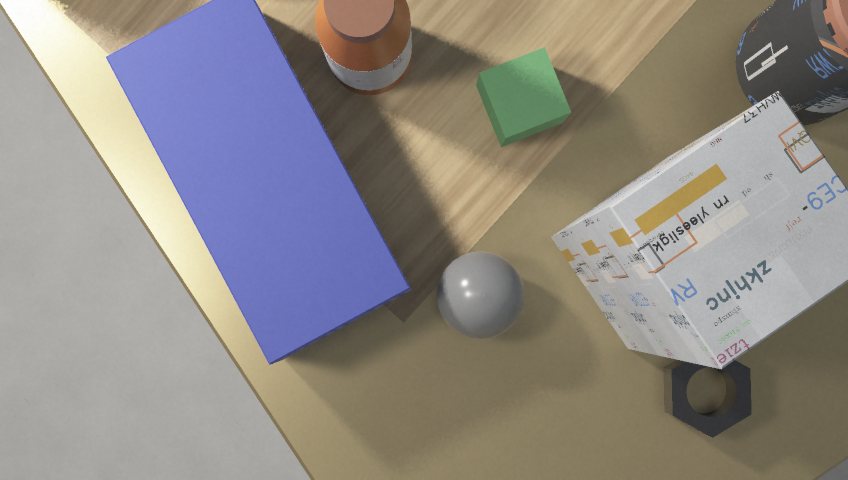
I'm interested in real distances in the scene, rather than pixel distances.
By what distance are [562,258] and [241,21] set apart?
19.7 centimetres

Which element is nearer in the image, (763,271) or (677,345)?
(763,271)

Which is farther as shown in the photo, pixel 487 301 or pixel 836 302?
pixel 836 302

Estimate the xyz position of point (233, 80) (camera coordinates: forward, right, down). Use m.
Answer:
(0.563, -0.088, -0.074)

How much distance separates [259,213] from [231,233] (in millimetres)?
16

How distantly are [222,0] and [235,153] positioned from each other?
72 mm

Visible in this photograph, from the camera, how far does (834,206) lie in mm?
424

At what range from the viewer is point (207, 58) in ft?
1.85

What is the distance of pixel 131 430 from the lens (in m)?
1.33

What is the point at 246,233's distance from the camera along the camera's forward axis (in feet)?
1.83

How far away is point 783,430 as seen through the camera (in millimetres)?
613

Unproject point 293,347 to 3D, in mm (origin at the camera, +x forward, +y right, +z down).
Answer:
(556, -60, 49)

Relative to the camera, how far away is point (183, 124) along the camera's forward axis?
0.56 meters

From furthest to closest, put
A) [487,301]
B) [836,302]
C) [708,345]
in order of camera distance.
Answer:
[836,302], [487,301], [708,345]

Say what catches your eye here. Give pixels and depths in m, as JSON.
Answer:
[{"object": "ball", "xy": [480, 295], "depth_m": 0.573}, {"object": "cube", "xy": [522, 97], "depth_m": 0.587}]

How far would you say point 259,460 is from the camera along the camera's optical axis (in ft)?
4.37

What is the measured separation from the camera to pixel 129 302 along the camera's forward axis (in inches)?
52.77

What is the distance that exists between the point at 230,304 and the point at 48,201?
0.80m
